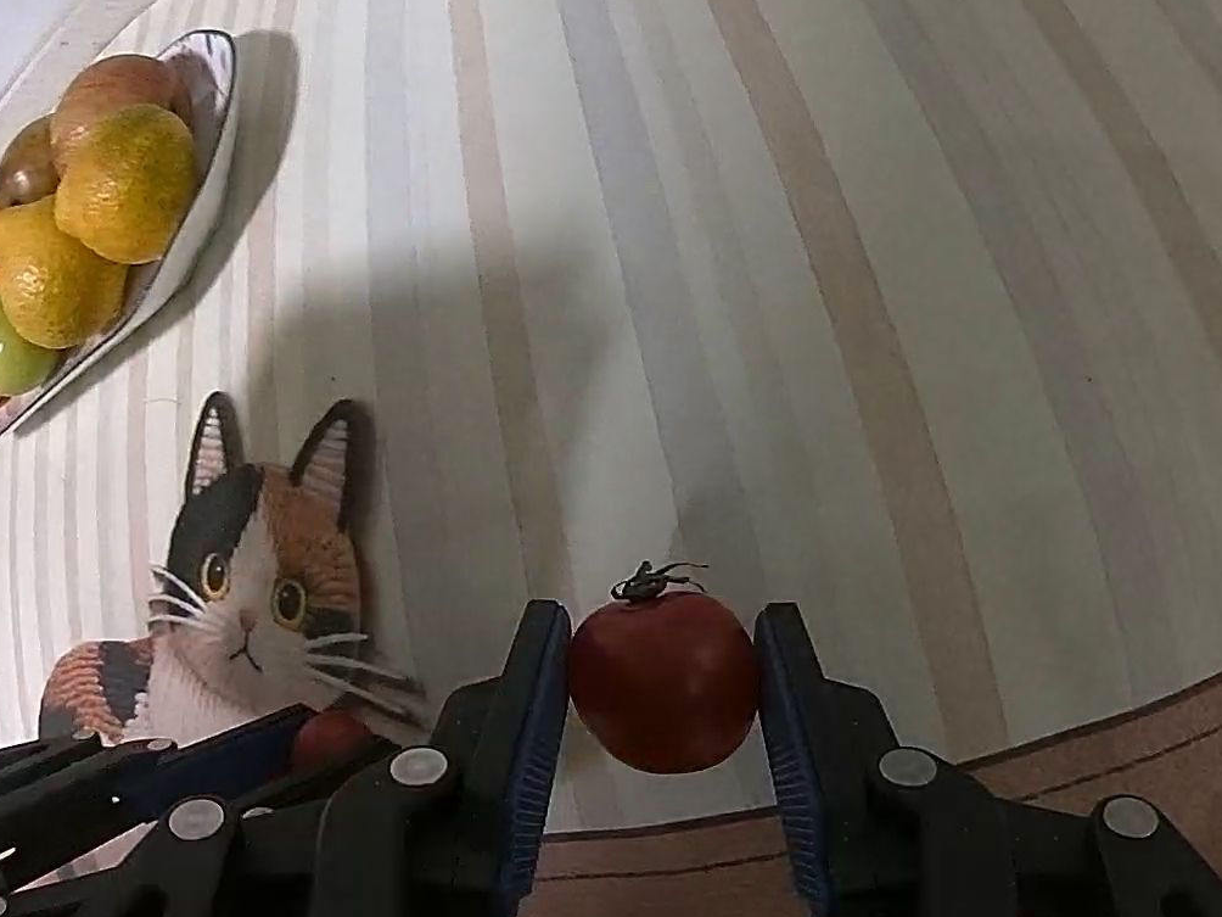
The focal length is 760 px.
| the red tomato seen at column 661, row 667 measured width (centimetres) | 3.1 |
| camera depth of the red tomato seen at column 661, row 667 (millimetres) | 108 |
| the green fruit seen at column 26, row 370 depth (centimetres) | 24.8 |
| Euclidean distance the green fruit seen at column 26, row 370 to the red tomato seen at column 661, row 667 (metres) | 0.322 |
